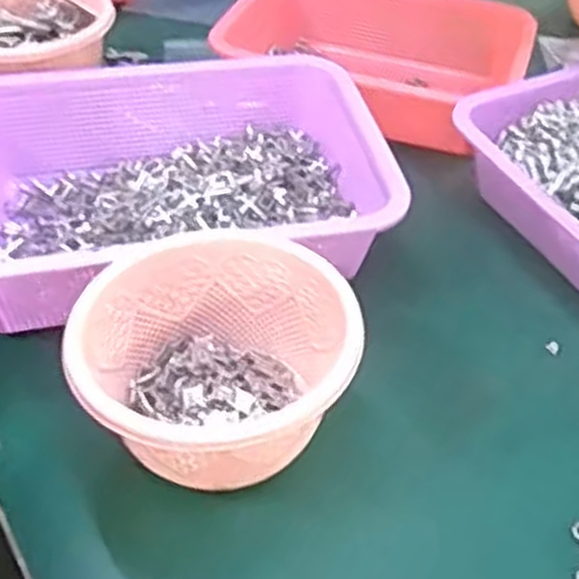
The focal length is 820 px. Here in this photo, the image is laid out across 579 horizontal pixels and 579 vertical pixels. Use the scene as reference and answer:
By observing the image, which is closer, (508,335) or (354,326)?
(354,326)

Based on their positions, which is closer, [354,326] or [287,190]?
[354,326]

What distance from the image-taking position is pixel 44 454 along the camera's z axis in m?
0.496

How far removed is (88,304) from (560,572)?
0.951 feet

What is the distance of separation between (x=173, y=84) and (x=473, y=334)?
0.312 m

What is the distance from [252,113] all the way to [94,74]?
0.124m

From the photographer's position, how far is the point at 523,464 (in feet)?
1.576

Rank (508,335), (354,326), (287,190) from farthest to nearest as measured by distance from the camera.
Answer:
(287,190) > (508,335) > (354,326)

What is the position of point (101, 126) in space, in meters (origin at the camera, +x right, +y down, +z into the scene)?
(-0.144, -0.129, 0.666)

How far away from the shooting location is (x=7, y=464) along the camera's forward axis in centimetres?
49.3

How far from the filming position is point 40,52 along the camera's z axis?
0.685 metres

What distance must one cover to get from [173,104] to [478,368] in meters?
0.326

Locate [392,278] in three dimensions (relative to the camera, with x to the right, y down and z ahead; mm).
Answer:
(75, -9, 589)

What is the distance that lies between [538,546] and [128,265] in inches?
10.83

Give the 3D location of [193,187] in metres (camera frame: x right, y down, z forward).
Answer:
(-0.068, -0.076, 0.614)

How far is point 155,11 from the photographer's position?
3.124ft

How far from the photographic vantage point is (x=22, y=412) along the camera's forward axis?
51.8 cm

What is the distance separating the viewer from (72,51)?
691mm

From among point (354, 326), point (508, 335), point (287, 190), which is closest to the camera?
point (354, 326)

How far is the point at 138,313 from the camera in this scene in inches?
19.65

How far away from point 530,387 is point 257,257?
19.5 centimetres

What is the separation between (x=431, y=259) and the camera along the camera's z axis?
1.996 ft
